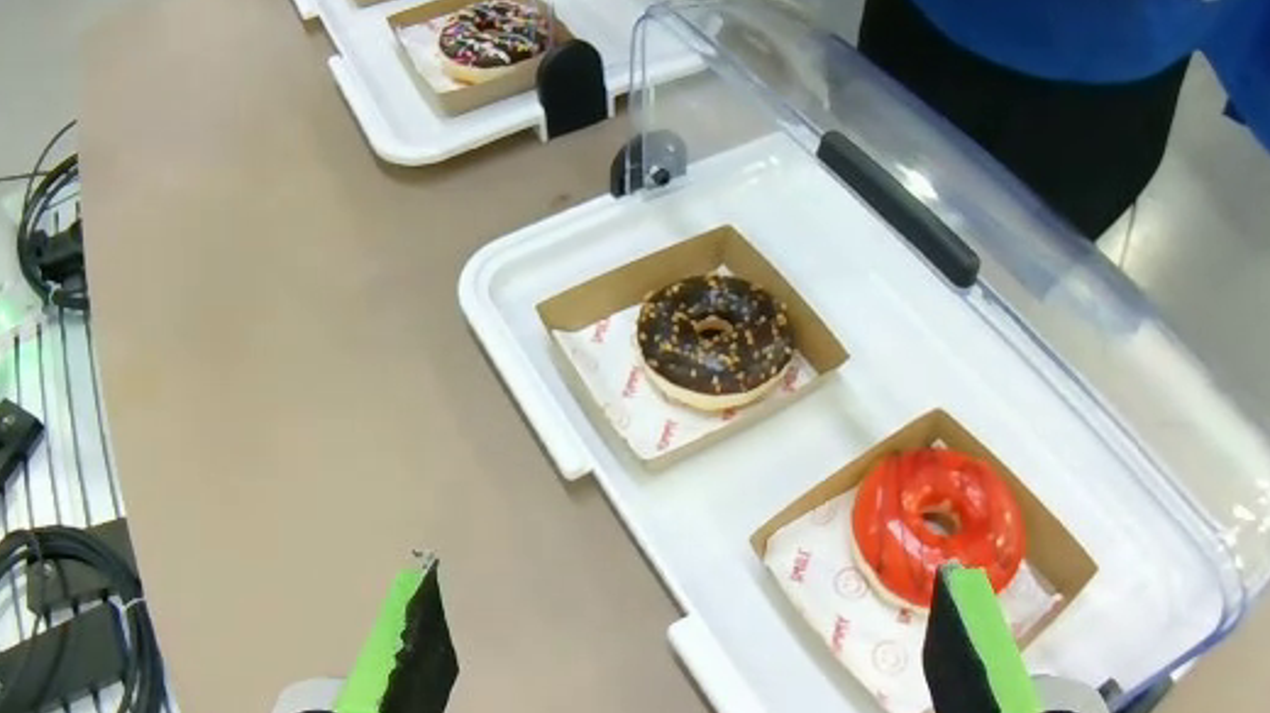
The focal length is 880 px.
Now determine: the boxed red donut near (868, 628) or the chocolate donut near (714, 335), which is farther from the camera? the chocolate donut
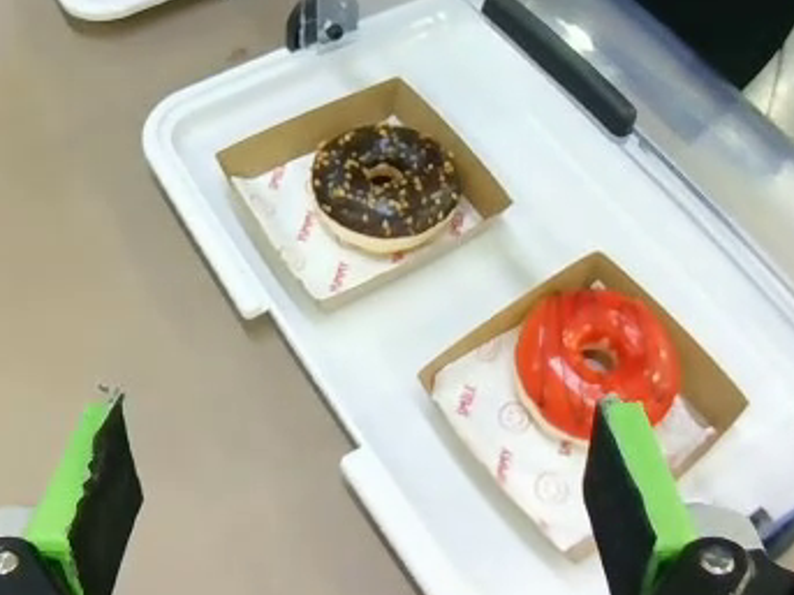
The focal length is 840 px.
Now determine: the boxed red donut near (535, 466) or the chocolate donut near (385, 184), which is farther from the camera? the chocolate donut
